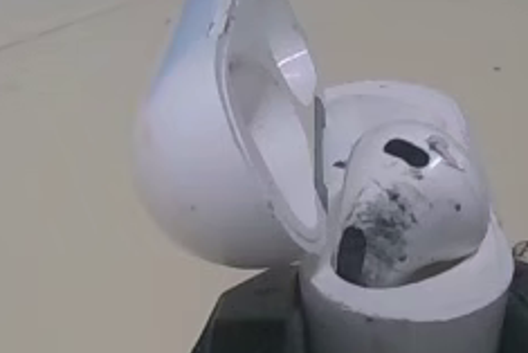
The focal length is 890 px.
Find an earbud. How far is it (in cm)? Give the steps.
Location: (412, 203)
Edge pixels: (411, 122), (411, 282)
Size in pixels = 282 - 122 = 160 px
Real size ≈ 1.5 cm
Depth = focal length · real size / size in pixels = 890 · 1.5 / 160 = 8.3 cm
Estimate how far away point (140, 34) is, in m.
0.31
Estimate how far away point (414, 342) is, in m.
0.08
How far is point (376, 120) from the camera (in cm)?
8.6
